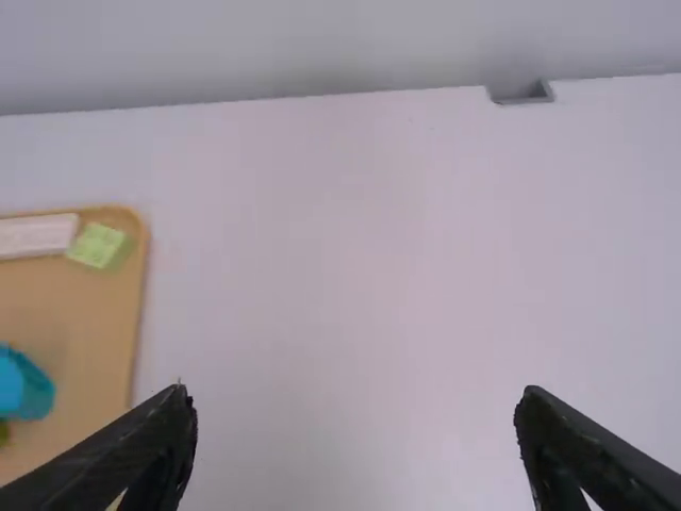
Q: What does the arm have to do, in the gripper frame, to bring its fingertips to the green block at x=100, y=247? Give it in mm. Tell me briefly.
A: Move 184 millimeters left, 53 millimeters down and 206 millimeters forward.
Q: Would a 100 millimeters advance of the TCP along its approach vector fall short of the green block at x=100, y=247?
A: Yep.
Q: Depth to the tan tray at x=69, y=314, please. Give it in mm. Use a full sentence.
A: In this image, the depth of the tan tray is roughly 296 millimeters.
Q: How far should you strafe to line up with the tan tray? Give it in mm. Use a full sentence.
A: Compared with the fingertips, the tan tray sits off to the side by 202 millimeters left.
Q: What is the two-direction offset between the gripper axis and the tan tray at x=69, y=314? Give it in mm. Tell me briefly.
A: Move the gripper 202 millimeters left and 93 millimeters down.
